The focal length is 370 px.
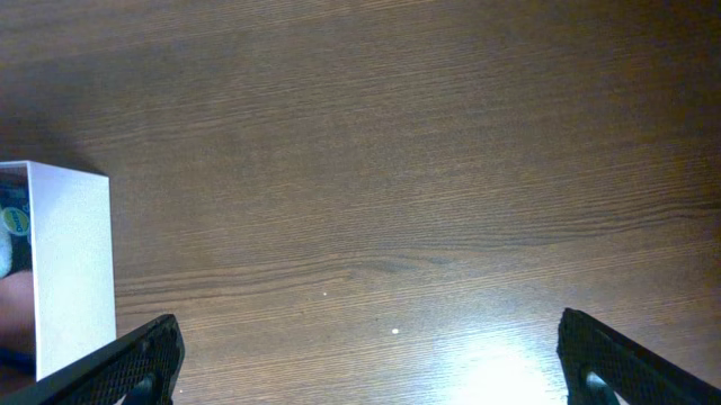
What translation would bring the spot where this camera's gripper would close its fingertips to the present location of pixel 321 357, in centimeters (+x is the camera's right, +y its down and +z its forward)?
(-3.5, 12.0, 26.7)

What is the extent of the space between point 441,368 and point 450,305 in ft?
0.21

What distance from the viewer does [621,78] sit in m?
0.39

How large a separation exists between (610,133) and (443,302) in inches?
9.83

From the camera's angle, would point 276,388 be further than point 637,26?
No

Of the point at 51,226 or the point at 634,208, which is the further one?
the point at 634,208

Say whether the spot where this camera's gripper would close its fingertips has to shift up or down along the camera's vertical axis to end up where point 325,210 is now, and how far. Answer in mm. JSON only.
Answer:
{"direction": "up", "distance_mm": 25}

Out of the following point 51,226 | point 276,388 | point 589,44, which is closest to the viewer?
point 51,226

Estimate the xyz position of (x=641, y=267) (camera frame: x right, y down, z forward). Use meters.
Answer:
(0.293, 0.068, 0.373)

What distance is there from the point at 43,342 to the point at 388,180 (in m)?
0.31

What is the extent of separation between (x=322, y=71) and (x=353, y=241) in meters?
0.18

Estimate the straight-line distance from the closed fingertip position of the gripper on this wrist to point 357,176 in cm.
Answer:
28.6

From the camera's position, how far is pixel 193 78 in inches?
14.93

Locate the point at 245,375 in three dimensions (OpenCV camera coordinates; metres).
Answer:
(-0.111, 0.172, 0.360)

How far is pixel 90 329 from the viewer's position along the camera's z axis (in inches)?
12.65

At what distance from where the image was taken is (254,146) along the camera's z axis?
37.5 cm

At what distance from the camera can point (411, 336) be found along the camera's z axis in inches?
14.36

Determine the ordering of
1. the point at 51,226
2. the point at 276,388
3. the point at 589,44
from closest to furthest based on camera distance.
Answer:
the point at 51,226
the point at 276,388
the point at 589,44

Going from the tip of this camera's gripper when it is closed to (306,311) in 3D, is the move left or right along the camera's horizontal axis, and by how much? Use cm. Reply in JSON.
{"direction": "left", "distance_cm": 5.0}

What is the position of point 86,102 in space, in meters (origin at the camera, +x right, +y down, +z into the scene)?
(-0.281, -0.102, 0.376)

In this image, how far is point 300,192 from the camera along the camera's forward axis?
1.222 feet

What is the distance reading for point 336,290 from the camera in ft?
1.20

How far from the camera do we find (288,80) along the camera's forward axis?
14.98 inches

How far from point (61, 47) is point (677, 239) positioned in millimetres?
672

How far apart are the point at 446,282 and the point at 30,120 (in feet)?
1.50

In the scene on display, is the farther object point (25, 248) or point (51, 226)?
point (25, 248)

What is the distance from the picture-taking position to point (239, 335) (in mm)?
362
